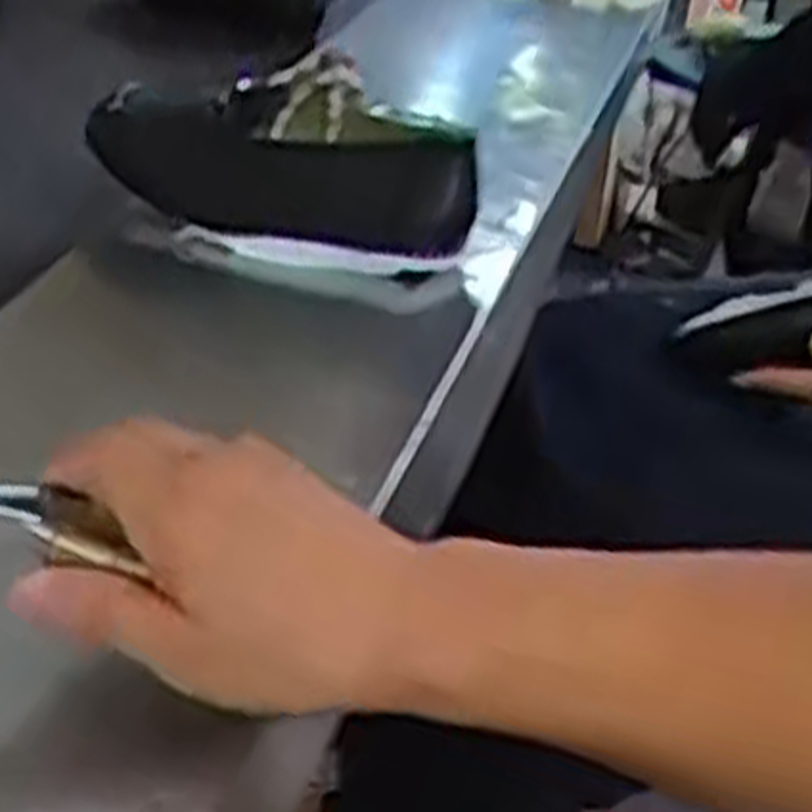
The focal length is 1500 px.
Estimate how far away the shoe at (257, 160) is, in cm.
78.9
